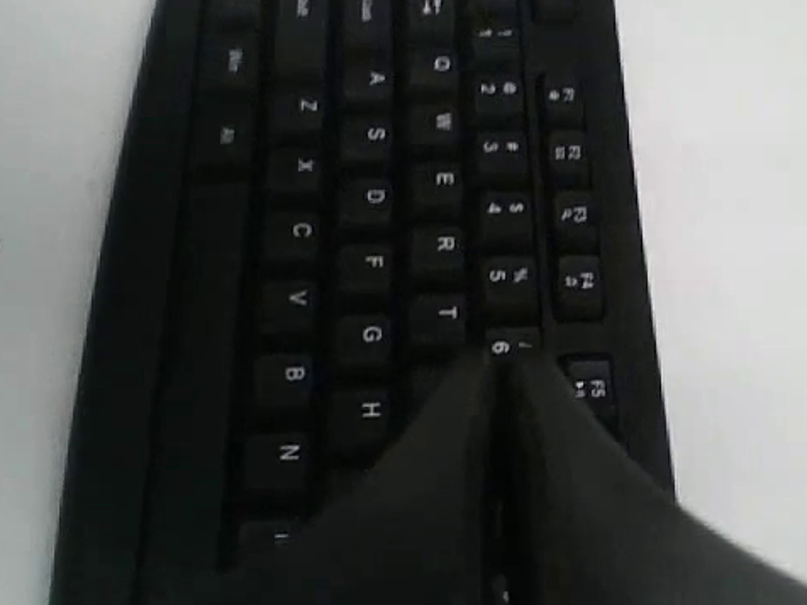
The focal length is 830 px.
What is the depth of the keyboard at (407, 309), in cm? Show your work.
Physical size ≈ 14.5 cm
Opposite edges: (92, 309), (648, 309)
Size in pixels = 648 - 92 = 556 px
Distance from the camera = focal length · physical size / size in pixels = 830 · 14.5 / 556 = 21.6 cm
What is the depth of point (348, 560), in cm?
6.3
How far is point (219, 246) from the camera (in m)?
0.22
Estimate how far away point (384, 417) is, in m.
0.20
